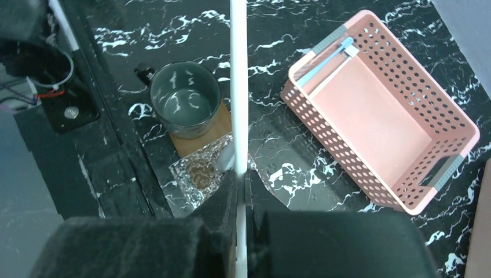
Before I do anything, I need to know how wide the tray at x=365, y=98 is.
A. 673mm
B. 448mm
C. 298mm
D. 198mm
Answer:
C
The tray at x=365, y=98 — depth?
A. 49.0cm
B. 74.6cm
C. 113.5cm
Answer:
A
